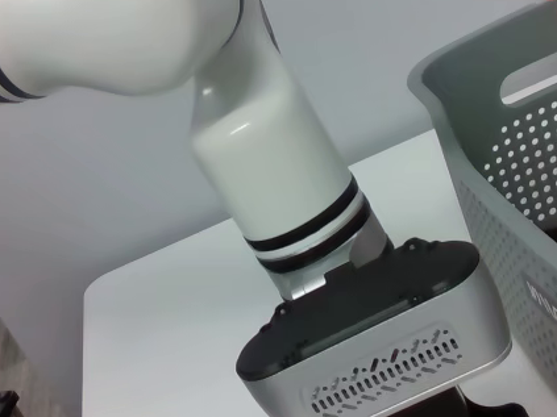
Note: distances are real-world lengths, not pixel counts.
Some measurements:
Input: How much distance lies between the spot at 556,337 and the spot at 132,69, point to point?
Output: 27 cm
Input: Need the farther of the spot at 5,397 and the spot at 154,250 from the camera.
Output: The spot at 5,397
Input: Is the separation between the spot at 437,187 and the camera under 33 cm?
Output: Nope
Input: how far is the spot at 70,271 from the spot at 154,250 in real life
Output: 10 cm
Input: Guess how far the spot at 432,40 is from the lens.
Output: 84 cm
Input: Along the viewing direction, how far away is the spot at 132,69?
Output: 34 cm
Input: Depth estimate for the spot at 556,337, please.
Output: 44 cm
